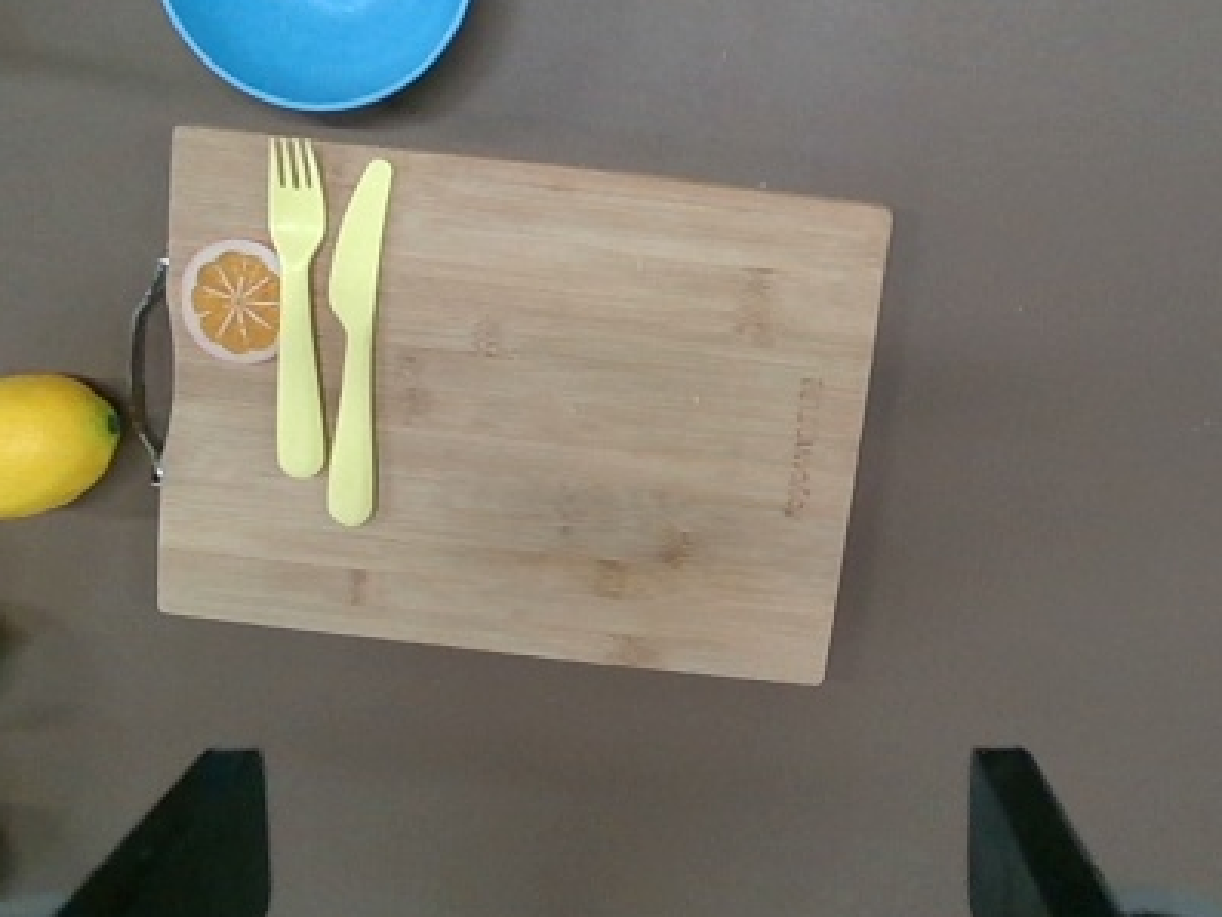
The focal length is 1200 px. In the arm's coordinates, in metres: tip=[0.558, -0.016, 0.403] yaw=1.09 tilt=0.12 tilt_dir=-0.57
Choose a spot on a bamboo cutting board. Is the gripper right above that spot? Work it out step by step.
Bamboo cutting board: at (620, 358)
Where the gripper would land: (682, 275)
Gap right in the image: about -0.031 m
Gap up in the image: about -0.039 m
Image right, in the arm's axes = (cos(yaw), sin(yaw)) = (cos(1.09), sin(1.09)) = (0.462, 0.887)
Image up, in the arm's axes = (-sin(yaw), cos(yaw)) = (-0.887, 0.462)
Move = gap right * image right + gap up * image up = -0.031 * (0.462, 0.887) + (-0.039) * (-0.887, 0.462) = (0.020, -0.046) m
Target = tip + move = (0.558, -0.016) + (0.020, -0.046) = (0.578, -0.062) m
Distance to move = sqrt(0.020^2 + (-0.046)^2) = 0.050 m
Lined up (within 0.02 m)? 0.050 >= 0.02, so no
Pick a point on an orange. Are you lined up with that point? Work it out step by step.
Orange: at (232, 281)
Where the gripper would land: (682, 275)
Gap right in the image: about -0.209 m
Gap up in the image: about 0.003 m
Image right, in the arm's axes = (cos(yaw), sin(yaw)) = (cos(1.09), sin(1.09)) = (0.462, 0.887)
Image up, in the arm's axes = (-sin(yaw), cos(yaw)) = (-0.887, 0.462)
Move = gap right * image right + gap up * image up = -0.209 * (0.462, 0.887) + 0.003 * (-0.887, 0.462) = (-0.099, -0.184) m
Target = tip + move = (0.558, -0.016) + (-0.099, -0.184) = (0.459, -0.200) m
Distance to move = sqrt((-0.099)^2 + (-0.184)^2) = 0.209 m
Lined up (within 0.02 m)? 0.209 >= 0.02, so no
